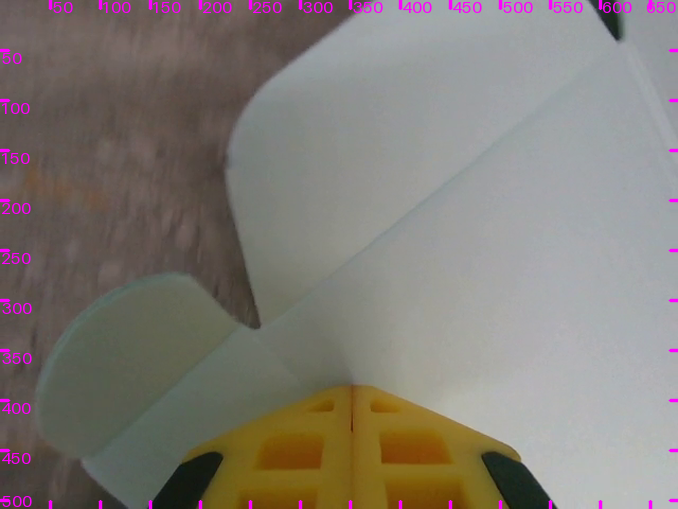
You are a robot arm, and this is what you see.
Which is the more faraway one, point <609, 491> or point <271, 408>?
point <609, 491>
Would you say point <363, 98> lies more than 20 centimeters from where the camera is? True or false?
false
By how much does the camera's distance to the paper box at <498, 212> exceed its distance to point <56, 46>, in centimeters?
3 centimeters
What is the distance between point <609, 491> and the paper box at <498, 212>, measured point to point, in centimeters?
9 centimeters
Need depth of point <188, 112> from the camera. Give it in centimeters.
8 centimeters
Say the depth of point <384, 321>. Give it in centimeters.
10 centimeters
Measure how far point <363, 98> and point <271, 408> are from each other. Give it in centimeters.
7 centimeters
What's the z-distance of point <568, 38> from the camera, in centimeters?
10 centimeters
